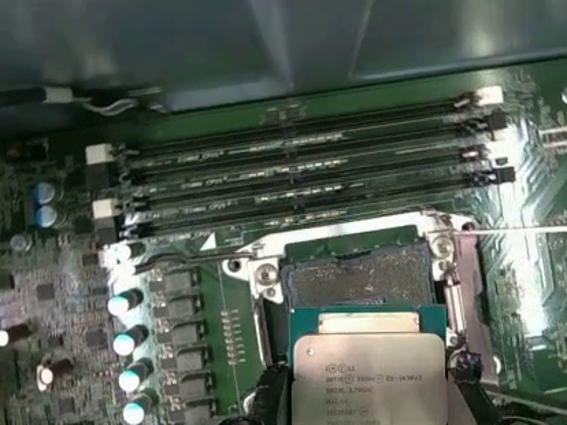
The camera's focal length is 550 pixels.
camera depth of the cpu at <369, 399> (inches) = 6.0
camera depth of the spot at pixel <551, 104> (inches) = 8.3
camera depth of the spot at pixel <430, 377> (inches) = 5.9
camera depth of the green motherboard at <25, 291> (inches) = 8.9
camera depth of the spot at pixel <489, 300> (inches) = 8.5
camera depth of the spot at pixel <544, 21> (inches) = 6.2
